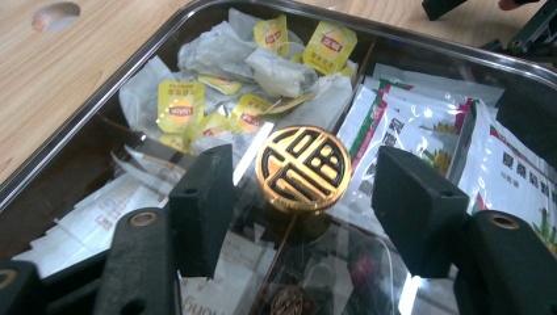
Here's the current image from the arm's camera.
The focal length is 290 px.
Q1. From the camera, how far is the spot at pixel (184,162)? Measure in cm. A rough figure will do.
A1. 15

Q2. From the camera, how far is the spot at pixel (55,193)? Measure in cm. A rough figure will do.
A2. 15

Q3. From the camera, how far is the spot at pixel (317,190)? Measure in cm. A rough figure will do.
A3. 9

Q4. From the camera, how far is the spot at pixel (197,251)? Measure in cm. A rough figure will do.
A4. 7

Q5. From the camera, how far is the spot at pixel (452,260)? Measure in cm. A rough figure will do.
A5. 7

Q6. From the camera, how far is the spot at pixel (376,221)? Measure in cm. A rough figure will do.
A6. 13

